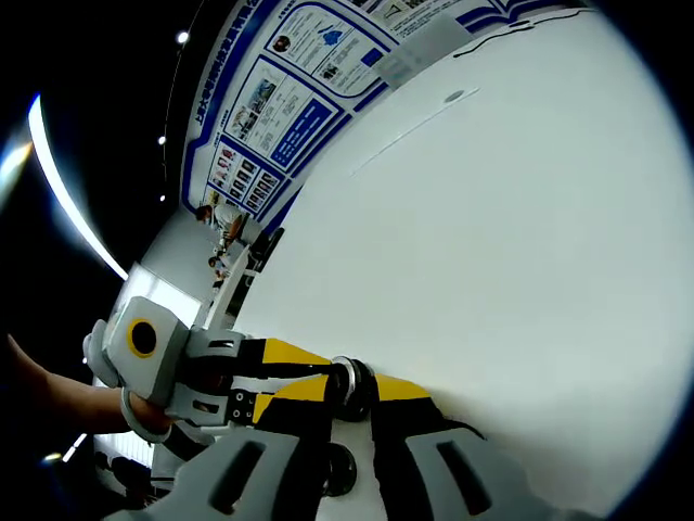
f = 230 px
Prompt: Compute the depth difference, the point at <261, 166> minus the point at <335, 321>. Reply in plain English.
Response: Subtracting the depth of the point at <335, 321> from that of the point at <261, 166> gives 2.339 metres.

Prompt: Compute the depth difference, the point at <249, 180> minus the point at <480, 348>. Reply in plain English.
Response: Subtracting the depth of the point at <480, 348> from that of the point at <249, 180> gives 2.690 metres.

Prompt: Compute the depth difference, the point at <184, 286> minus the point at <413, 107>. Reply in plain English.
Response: Subtracting the depth of the point at <413, 107> from that of the point at <184, 286> gives 3.009 metres.

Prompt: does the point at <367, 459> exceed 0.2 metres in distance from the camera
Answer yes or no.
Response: no

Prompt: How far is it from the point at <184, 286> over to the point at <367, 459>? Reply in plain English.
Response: The actual distance between the point at <184, 286> and the point at <367, 459> is close to 4.491 metres.

